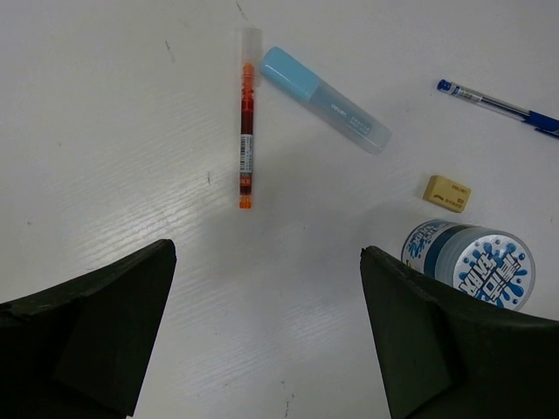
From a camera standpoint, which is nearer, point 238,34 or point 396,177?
point 238,34

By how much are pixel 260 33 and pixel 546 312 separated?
354mm

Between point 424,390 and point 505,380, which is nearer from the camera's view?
point 505,380

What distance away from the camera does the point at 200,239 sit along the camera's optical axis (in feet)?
0.90

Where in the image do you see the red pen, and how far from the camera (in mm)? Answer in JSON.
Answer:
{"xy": [246, 131], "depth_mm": 266}

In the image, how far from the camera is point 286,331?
287mm

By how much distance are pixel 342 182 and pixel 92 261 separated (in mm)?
209

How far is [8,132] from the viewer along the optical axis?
0.25 meters

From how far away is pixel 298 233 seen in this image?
0.28 meters

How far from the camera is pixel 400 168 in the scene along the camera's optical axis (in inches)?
11.37

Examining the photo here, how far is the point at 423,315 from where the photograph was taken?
8.5 cm

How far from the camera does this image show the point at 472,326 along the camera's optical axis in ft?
0.21

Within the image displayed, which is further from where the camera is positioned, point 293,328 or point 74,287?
point 293,328

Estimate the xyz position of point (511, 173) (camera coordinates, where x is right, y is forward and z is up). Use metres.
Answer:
(0.205, 0.300, 0.035)

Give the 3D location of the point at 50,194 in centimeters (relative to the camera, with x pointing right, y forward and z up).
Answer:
(-17.5, 25.9, 1.4)

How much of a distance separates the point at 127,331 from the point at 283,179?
0.19 m

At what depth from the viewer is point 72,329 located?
0.255 ft

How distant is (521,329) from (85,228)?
283mm
